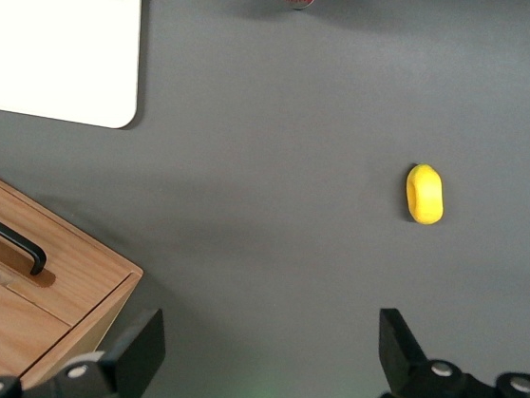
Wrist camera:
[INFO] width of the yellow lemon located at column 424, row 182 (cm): 5
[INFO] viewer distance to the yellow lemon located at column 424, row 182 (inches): 20
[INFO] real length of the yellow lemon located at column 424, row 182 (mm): 82
